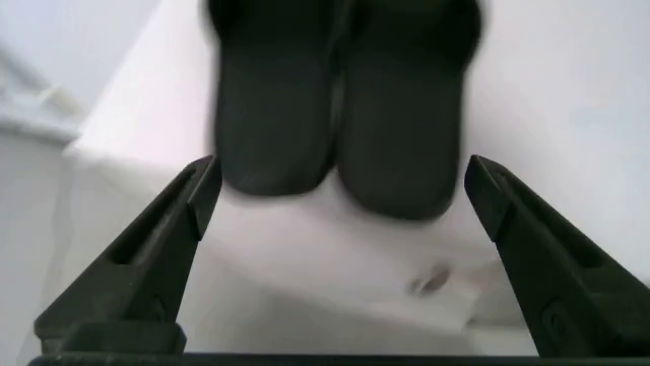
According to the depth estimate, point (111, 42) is 24.6 cm from the camera.
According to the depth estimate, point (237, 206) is 19.1 cm from the camera.
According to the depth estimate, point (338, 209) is 18.9 cm from the camera.
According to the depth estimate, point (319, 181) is 19.7 cm from the camera.
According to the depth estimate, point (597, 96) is 21.9 cm from the camera.
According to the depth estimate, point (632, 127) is 21.3 cm from the camera.
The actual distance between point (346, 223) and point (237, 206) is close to 6.4 cm.
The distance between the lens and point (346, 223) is 18.6 cm.
